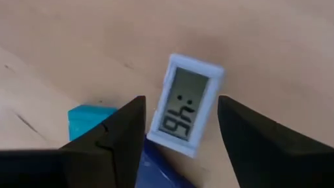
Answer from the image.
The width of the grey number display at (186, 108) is 1.3in.
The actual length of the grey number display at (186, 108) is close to 2.5in.
